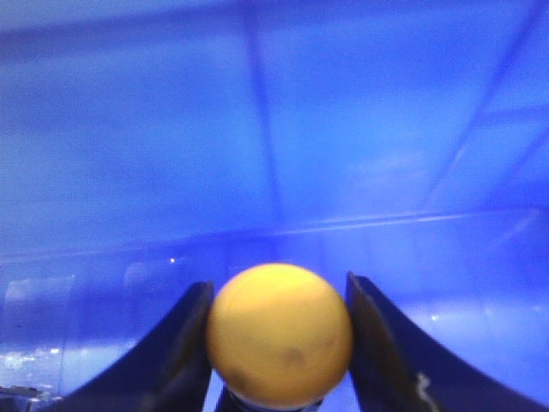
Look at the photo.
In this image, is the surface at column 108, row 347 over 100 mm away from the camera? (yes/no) yes
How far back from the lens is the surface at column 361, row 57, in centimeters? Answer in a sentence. The depth of the surface at column 361, row 57 is 11.1 cm.
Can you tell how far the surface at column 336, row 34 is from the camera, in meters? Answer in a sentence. The surface at column 336, row 34 has a depth from the camera of 0.103 m.
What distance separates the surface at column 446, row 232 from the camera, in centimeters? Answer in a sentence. The range from the camera to the surface at column 446, row 232 is 19.8 cm.
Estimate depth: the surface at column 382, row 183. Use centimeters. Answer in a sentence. Along the camera's viewing axis, the surface at column 382, row 183 is 17.4 cm out.
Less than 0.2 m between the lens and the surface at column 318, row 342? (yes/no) yes
